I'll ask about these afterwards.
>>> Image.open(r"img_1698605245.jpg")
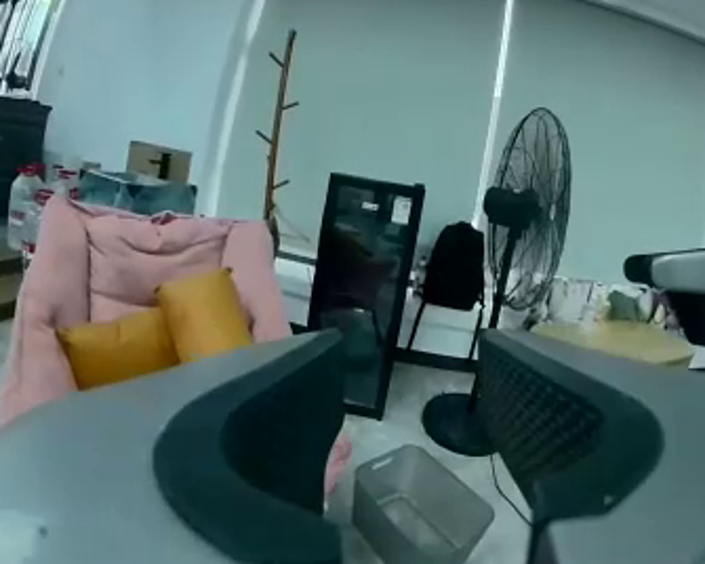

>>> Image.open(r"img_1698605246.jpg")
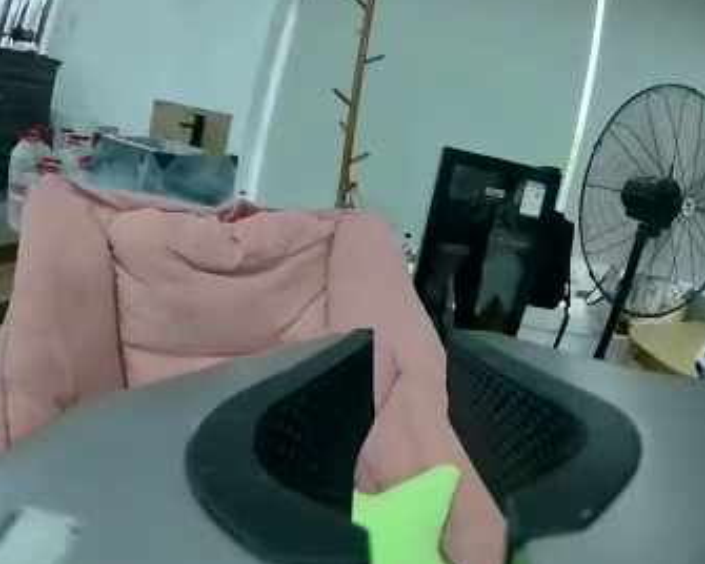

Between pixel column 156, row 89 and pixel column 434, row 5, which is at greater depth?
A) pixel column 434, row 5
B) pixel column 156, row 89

B

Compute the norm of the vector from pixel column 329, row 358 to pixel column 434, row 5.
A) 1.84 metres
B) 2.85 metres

A

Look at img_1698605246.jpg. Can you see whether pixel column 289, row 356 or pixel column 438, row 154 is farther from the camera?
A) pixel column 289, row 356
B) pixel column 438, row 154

B

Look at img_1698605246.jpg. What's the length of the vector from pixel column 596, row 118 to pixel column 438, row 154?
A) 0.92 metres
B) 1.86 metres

A

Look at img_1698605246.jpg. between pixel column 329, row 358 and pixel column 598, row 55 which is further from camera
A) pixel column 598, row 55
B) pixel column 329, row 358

A

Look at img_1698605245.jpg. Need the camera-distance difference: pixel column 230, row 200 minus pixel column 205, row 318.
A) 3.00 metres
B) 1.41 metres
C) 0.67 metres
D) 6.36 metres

B

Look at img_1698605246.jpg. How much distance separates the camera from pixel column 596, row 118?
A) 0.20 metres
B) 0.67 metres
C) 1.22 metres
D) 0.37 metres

C

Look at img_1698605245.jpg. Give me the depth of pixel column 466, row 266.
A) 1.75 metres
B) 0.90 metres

A

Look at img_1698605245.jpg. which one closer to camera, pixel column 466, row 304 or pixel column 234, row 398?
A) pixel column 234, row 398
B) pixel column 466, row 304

A

